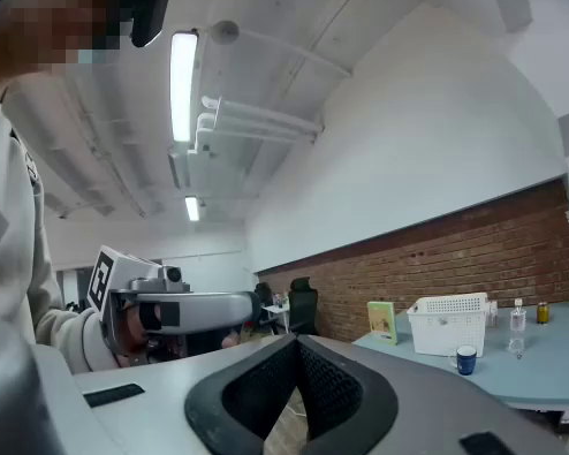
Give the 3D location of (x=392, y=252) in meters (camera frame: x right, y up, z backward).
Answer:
(0.959, -0.210, -1.374)

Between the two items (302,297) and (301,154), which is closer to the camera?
(302,297)

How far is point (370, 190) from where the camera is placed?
143.2cm

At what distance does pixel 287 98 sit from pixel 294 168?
0.991m

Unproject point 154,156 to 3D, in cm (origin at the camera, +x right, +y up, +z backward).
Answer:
(-217.6, 124.5, -252.2)

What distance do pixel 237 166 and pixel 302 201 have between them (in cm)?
137.6

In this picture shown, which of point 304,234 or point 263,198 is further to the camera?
point 263,198

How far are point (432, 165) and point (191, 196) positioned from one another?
3523 millimetres

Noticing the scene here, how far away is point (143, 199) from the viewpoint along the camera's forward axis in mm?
3550

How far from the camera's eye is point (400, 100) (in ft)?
3.580

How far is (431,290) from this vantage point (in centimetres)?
102.6

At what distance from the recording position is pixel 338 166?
1789 millimetres

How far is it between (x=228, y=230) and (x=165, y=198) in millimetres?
1828

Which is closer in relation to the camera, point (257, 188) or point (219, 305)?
point (219, 305)

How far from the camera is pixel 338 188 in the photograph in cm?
179.8

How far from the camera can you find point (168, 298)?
0.116 metres

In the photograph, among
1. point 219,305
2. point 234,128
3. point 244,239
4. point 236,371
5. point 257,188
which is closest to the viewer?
point 236,371

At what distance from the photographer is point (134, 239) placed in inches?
145.88

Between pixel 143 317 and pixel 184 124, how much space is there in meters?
2.133

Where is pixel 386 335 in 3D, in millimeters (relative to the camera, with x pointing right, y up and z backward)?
(576, -603, -773)

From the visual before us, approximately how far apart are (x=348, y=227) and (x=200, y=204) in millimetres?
3092

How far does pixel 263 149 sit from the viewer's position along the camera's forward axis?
8.667 feet

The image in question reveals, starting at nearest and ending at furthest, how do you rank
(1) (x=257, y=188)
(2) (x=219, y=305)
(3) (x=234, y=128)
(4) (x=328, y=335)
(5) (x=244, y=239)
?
(2) (x=219, y=305) → (3) (x=234, y=128) → (4) (x=328, y=335) → (1) (x=257, y=188) → (5) (x=244, y=239)
